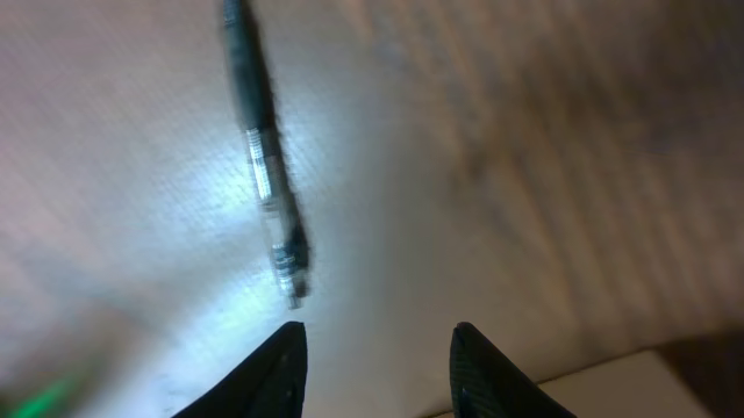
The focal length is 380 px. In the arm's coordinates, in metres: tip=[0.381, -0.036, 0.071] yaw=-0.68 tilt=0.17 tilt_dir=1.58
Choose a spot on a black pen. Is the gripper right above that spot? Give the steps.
Black pen: at (247, 64)
Going straight down, the gripper lands at: (392, 226)
Error right in the image ≈ -0.060 m
Error up in the image ≈ 0.070 m
Image right, in the arm's axes = (cos(yaw), sin(yaw)) = (cos(-0.68), sin(-0.68)) = (0.778, -0.629)
Image up, in the arm's axes = (-sin(yaw), cos(yaw)) = (0.629, 0.778)
Move = error right × image right + error up × image up = -0.060 × (0.778, -0.629) + 0.070 × (0.629, 0.778) = (-0.003, 0.092) m
New position = tip + move = (0.381, -0.036) + (-0.003, 0.092) = (0.378, 0.056) m
Distance to move = √((-0.003)² + 0.092²) = 0.092 m
Lined up (within 0.02 m)? 0.092 ≥ 0.02, so no
